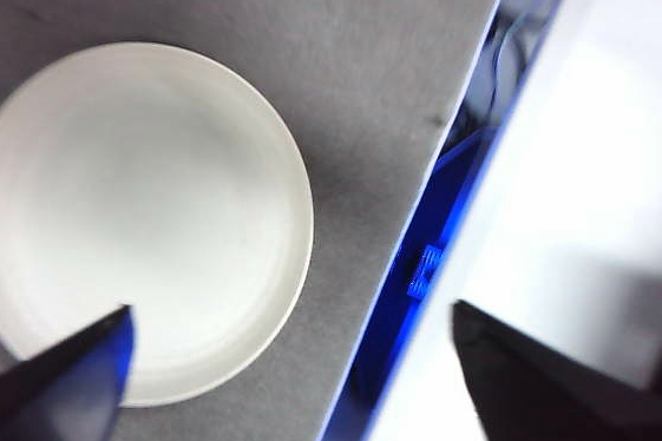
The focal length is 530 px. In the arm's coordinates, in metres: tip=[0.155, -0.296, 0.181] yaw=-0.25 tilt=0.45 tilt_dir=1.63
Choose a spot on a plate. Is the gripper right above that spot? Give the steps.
Plate: pixel (136, 178)
Spot straight below the gripper: (337, 278)
Error right in the image ≈ -0.115 m
Error up in the image ≈ 0.058 m
Image right, in the arm's axes = (cos(yaw), sin(yaw)) = (cos(-0.25), sin(-0.25)) = (0.969, -0.247)
Image up, in the arm's axes = (-sin(yaw), cos(yaw)) = (0.247, 0.969)
Move = error right × image right + error up × image up = -0.115 × (0.969, -0.247) + 0.058 × (0.247, 0.969) = (-0.097, 0.085) m
Goal = tip + move = (0.155, -0.296) + (-0.097, 0.085) = (0.058, -0.211) m
Distance to move = √((-0.097)² + 0.085²) = 0.129 m
Lined up (within 0.02 m)? 0.129 ≥ 0.02, so no
